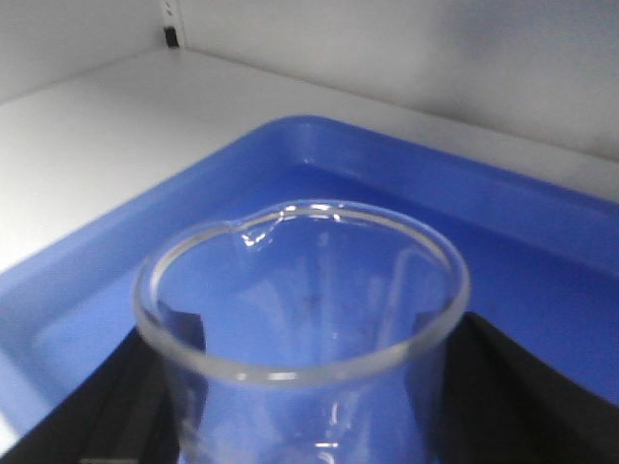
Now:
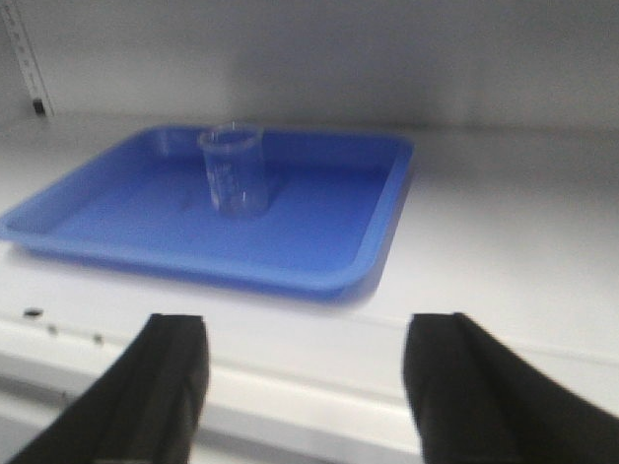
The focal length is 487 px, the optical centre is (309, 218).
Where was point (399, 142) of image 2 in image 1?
out of view
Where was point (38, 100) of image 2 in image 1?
[171, 29]
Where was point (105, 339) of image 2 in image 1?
out of view
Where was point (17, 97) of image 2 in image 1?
[146, 20]
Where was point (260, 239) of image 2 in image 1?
out of view
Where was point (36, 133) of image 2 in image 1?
[154, 79]
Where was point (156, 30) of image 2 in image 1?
out of view
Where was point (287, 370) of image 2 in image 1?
out of view
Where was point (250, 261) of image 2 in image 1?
out of view
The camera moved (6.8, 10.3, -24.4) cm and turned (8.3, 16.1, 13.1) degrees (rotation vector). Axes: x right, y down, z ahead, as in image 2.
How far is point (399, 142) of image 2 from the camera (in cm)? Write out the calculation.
In image 1: out of view, so can't triangulate
Depth ≈ 50.6 cm
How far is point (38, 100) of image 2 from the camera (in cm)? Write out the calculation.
In image 1: (171, 29)
Lens distortion: small
With the camera's turn undone = (171, 29) rotated by (-8.3, -16.1, -13.1) degrees = (-21, 141)
Parallax in x = -21 - 38 = -59 px
Pixels from centre = -21 - 309 = -330 px
Depth = (focal length * move right - pixels from centre * move ahead) / parallax = (487 * 6.8 - (-330) * (-24.4)) / (-59) = (3311.6 - 8052) / (-59) = -4740.4 / (-59) = 80.3 cm
